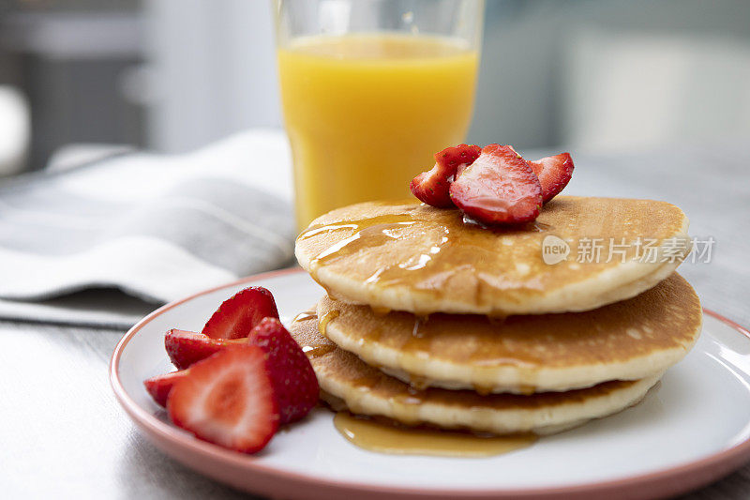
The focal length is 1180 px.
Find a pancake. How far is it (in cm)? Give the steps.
Position in the image: (492, 258)
Edges: (301, 261), (689, 250)
Span in pixels = sqrt((689 - 301)^2 + (261 - 250)^2) = 388 px
Physical span: about 10.3 cm
Depth = focal length * physical span / span in pixels = 1180 * 10.3 / 388 = 31.3 cm
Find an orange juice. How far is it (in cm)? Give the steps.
Position in the image: (370, 113)
Edges: (295, 161), (475, 51)
Span in pixels = sqrt((475 - 295)^2 + (161 - 51)^2) = 211 px
Physical span: about 8.5 cm
Depth = focal length * physical span / span in pixels = 1180 * 8.5 / 211 = 47.5 cm
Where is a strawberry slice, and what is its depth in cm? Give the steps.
Position in the image: (228, 400)
Edges: (168, 398), (276, 402)
Span in pixels = sqrt((276 - 168)^2 + (402 - 398)^2) = 108 px
Physical span: about 2.6 cm
Depth = focal length * physical span / span in pixels = 1180 * 2.6 / 108 = 28.4 cm
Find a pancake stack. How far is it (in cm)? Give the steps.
Position in the image: (496, 311)
Edges: (293, 323), (698, 303)
Span in pixels = sqrt((698 - 293)^2 + (323 - 303)^2) = 405 px
Physical span: about 10.6 cm
Depth = focal length * physical span / span in pixels = 1180 * 10.6 / 405 = 30.9 cm
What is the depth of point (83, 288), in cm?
41.9
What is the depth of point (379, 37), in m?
0.475
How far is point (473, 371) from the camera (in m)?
0.292
